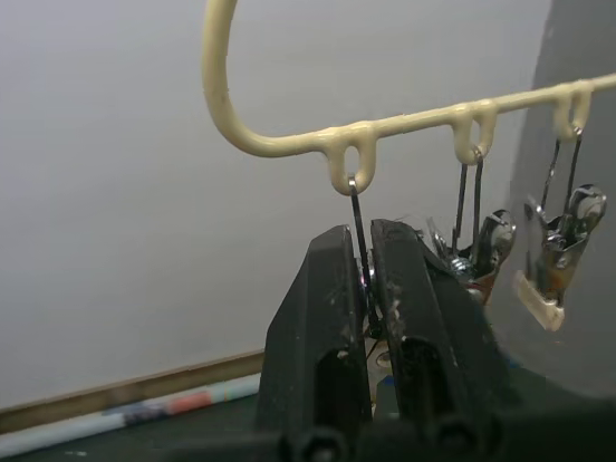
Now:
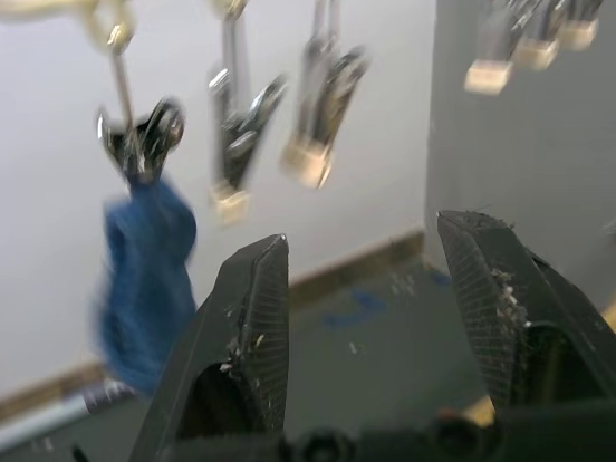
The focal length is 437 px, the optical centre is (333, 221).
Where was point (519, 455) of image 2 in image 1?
on the gripper
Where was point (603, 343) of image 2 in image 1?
on the gripper
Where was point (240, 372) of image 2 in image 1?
on the gripper
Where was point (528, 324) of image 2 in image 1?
on the gripper
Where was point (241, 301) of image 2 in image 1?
on the gripper
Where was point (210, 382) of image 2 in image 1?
on the gripper
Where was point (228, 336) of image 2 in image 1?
on the gripper
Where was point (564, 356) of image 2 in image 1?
on the gripper
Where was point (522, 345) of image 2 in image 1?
on the gripper
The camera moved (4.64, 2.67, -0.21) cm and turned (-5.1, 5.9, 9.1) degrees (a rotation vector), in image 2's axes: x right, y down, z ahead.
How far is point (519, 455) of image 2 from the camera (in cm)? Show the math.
In image 1: it moves with the camera, so can't triangulate
Depth: about 5.5 cm
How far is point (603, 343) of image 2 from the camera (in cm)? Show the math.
In image 1: it moves with the camera, so can't triangulate
Depth: about 6.3 cm
